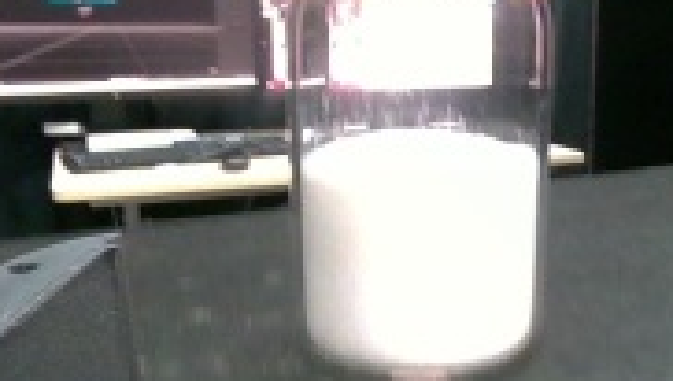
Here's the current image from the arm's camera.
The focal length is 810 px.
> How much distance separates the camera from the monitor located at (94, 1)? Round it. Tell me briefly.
1.9 m or so.
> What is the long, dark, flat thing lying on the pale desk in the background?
A computer keyboard
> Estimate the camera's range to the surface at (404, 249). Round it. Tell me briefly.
Roughly 0.2 m from the viewpoint.
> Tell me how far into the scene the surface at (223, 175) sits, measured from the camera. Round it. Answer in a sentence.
It's 1.6 m away.
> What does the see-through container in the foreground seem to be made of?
It looks like clear glass or clear plastic.
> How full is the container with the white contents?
Partly full, well over half of what's visible
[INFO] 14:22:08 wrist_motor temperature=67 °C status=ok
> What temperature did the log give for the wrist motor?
The log gave the wrist motor temperature as 67 °C.
